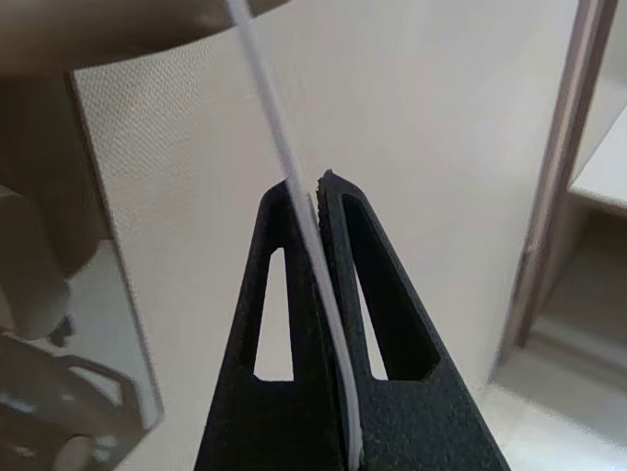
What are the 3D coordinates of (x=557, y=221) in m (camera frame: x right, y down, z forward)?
(0.411, -0.025, 1.054)

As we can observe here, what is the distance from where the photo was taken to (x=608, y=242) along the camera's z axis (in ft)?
4.633

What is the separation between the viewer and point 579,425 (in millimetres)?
1142

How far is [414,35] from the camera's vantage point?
1.362ft

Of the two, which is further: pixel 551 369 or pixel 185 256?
pixel 551 369

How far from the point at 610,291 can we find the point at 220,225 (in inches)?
48.18

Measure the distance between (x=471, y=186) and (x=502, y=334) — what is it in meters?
0.597

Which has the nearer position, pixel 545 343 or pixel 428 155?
pixel 428 155

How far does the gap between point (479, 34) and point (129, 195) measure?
1.314 ft

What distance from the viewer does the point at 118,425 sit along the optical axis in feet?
0.852

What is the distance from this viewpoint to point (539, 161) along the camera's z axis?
0.938 metres

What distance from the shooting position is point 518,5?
1.945 feet

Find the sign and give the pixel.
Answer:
[258, 78]

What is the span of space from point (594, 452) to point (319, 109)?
101.5 cm

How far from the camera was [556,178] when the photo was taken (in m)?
0.994

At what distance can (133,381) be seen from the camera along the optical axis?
26.1cm

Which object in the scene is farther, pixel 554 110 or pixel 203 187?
pixel 554 110

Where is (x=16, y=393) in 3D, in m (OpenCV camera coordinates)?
(-0.103, 0.055, 0.203)
